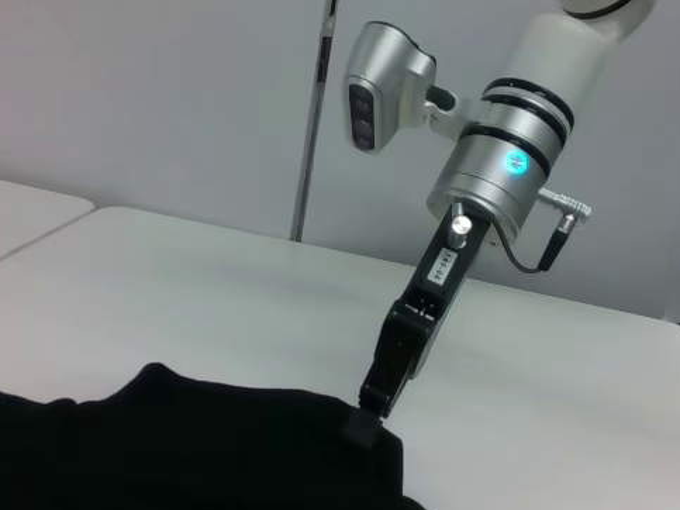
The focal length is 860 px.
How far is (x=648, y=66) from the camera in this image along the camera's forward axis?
75.5 cm

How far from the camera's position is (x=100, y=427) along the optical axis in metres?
0.449

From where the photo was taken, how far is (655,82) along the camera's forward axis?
0.758m

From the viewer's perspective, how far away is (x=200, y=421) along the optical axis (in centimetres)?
47.2

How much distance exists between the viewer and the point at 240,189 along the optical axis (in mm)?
828

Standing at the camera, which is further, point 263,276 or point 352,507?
point 263,276

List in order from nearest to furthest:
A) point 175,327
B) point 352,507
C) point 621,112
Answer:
1. point 352,507
2. point 175,327
3. point 621,112

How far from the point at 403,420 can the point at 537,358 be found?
6.69 inches

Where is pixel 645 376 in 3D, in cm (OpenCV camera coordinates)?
(22.9, 9.2, 66.3)

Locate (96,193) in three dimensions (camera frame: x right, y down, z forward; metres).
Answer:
(-0.244, -0.061, 0.849)

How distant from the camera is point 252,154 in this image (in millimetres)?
816

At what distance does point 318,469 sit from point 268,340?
173 mm

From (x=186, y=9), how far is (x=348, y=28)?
0.494 feet

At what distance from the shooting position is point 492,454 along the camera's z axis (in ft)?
1.681

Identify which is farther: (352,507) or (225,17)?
(225,17)

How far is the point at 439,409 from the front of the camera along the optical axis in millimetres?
554

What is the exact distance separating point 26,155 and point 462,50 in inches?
17.19

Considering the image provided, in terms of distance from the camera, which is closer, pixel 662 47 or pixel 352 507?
pixel 352 507

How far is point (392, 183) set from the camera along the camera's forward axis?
31.84 inches

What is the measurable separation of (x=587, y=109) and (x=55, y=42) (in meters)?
0.495

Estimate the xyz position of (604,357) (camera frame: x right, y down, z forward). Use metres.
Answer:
(0.205, 0.080, 0.684)

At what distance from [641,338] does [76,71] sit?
56.6 cm

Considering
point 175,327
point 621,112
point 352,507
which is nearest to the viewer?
point 352,507
